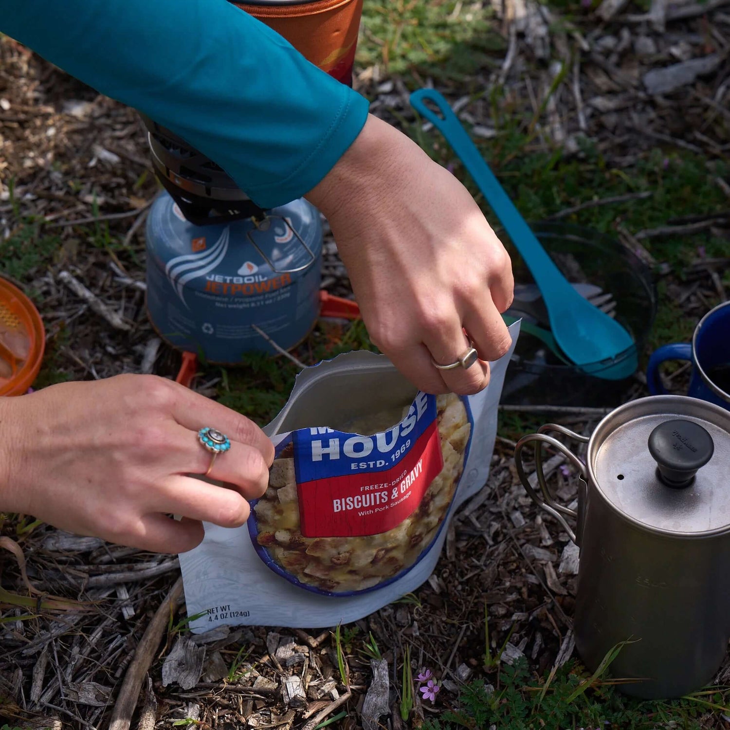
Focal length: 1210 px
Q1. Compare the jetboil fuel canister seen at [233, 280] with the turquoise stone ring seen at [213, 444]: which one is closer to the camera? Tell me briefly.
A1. The turquoise stone ring is nearer the lens.

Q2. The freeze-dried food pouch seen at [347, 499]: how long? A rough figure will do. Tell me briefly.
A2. About 9 inches, I think.

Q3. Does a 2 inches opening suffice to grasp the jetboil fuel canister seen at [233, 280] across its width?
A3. no

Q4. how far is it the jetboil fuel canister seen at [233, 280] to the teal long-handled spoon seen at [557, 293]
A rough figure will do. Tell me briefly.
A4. approx 9 inches

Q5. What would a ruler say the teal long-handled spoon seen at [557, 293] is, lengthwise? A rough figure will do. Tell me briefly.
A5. It measures roughly 9 inches.

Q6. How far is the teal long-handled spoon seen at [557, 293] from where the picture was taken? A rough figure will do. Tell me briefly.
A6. It's roughly 32 inches from the lens.

